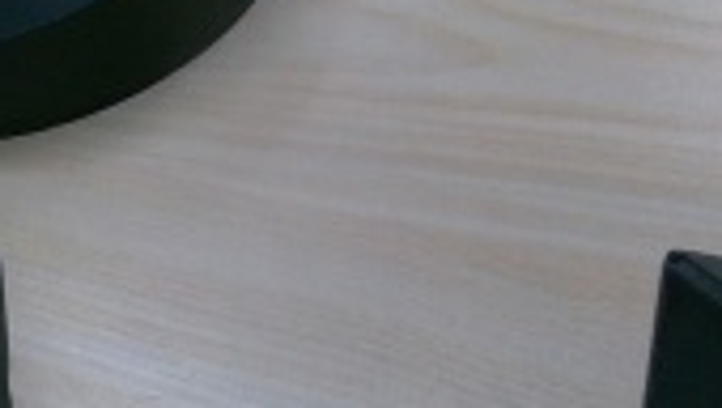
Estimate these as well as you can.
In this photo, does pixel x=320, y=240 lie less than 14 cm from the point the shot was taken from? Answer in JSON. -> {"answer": false}
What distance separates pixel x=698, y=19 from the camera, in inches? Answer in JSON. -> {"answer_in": 8.6}
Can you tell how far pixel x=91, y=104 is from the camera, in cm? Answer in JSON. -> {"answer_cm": 22.0}
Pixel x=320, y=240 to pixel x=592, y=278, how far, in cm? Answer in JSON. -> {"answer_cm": 5.3}
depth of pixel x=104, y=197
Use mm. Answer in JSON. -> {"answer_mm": 205}
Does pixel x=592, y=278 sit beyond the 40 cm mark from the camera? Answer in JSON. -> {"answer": false}
